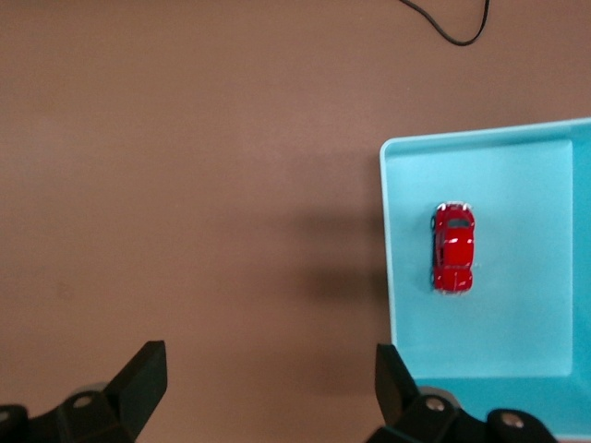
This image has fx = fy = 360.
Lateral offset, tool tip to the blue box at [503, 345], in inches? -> 10.8 in to the right, approximately.
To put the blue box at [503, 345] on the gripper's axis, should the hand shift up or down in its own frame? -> The gripper should go down.
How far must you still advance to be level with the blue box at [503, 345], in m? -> 0.269 m forward.
